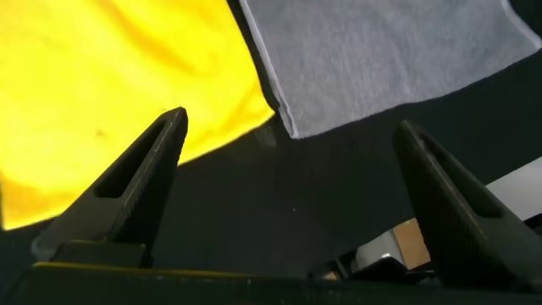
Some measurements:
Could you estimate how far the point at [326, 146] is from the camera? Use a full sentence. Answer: The point at [326, 146] has a depth from the camera of 335 millimetres.
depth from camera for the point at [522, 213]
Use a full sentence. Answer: From where the picture was taken, the point at [522, 213] is about 400 millimetres away.
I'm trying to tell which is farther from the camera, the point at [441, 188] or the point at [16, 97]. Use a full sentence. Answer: Of the point at [441, 188] and the point at [16, 97], the one with the larger depth is the point at [16, 97].
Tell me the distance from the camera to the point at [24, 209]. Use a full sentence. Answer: From the lens, the point at [24, 209] is about 270 millimetres away.
